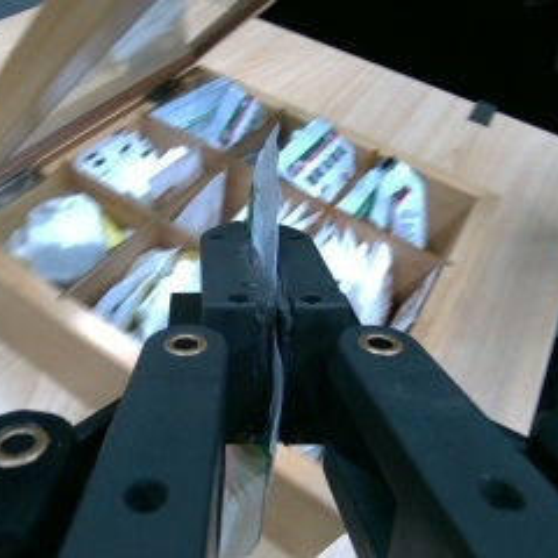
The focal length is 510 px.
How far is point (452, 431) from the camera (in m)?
0.06
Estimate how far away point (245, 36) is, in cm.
57.9
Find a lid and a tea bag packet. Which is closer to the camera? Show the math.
Lid: pixel (49, 75), depth ≈ 16.2 cm
Tea bag packet: pixel (317, 163), depth ≈ 31.3 cm
Depths: 16.2 < 31.3
Answer: lid
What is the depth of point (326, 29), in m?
1.04
